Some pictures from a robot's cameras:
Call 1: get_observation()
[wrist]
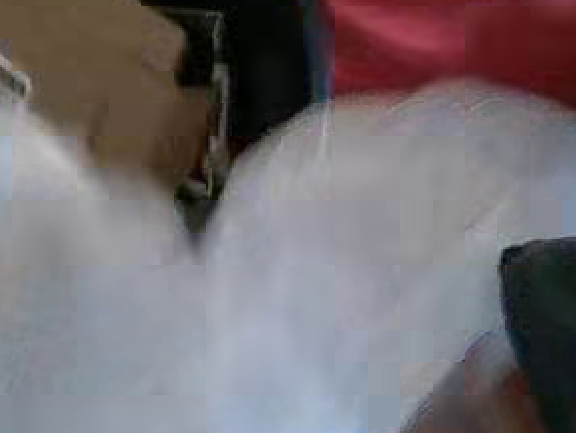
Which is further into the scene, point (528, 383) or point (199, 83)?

point (199, 83)

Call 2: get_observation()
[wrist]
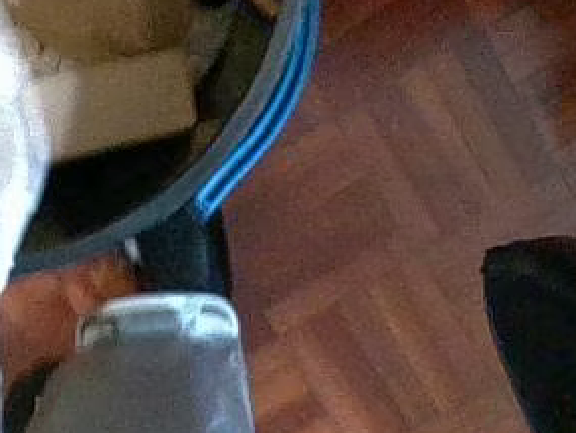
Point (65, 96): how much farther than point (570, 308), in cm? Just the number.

27.5

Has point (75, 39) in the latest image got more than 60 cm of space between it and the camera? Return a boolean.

False

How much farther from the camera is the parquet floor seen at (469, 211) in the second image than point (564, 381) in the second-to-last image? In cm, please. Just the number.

56.1

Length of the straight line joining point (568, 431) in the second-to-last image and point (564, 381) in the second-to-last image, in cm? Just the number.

0.5

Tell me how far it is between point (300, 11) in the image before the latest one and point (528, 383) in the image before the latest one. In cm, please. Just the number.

29.1

